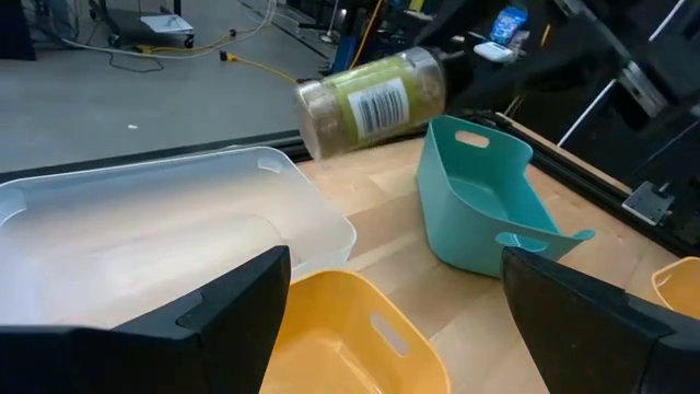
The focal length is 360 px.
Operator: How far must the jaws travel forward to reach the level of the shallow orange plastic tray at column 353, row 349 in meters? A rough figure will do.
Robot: 0.10 m
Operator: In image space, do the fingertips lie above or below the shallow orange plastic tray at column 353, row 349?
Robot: above
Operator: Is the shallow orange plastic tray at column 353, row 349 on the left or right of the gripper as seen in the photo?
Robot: left
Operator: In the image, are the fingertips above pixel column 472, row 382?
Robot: yes
